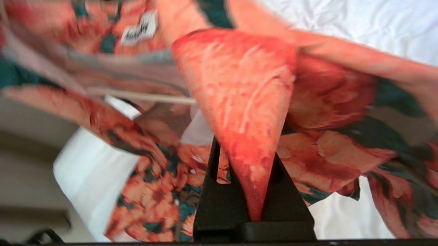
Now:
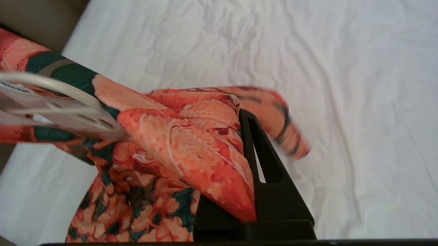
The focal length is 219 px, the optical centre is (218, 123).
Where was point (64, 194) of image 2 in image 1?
[124, 173]
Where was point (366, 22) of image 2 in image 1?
out of view
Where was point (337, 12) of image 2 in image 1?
out of view
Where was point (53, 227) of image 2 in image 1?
[107, 200]
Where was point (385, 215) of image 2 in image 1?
out of view
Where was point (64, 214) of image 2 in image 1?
[120, 191]
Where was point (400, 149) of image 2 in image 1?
out of view
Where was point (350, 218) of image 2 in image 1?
out of view
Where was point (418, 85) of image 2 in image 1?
out of view
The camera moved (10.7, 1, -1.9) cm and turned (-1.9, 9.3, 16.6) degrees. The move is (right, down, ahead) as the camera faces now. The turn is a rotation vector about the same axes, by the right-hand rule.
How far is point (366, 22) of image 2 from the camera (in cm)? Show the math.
Match in image 1: out of view, so can't triangulate
Depth by eye ≈ 49.3 cm
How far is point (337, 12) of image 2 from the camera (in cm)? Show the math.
Match in image 1: out of view, so can't triangulate
Depth by eye ≈ 51.6 cm
